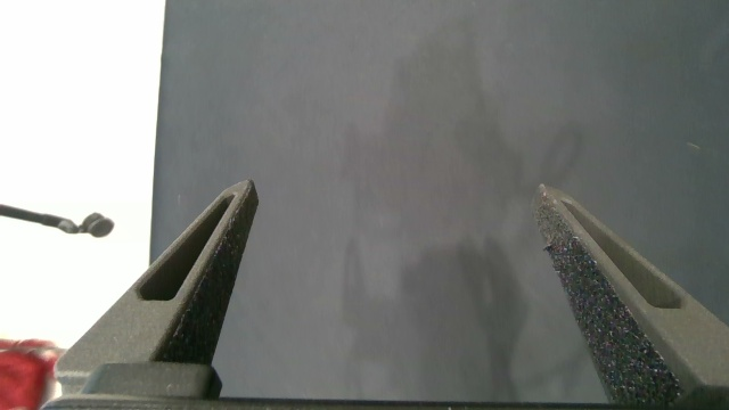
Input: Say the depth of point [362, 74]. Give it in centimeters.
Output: 30.6cm.
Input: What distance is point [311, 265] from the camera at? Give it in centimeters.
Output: 29.3cm.
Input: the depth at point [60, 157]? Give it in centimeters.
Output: 35.9cm.
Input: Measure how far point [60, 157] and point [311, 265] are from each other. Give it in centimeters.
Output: 28.1cm.
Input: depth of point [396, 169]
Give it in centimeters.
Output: 28.9cm.
